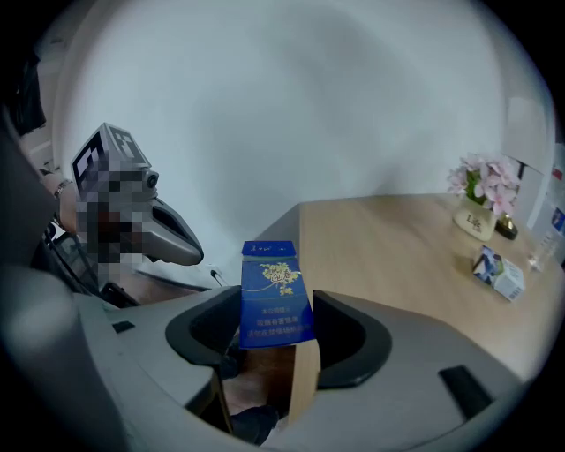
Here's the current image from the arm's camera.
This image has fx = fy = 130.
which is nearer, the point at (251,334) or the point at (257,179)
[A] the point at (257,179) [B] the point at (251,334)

[B]

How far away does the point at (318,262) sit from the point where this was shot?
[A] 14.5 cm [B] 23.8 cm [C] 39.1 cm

[B]

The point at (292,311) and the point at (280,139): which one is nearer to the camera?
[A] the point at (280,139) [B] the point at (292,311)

[B]

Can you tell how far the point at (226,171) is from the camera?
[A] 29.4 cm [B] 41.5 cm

[B]

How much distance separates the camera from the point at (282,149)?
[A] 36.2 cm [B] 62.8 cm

[A]

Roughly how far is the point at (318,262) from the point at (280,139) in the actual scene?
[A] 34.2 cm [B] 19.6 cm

[A]

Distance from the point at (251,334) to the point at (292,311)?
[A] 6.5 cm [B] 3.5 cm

[B]

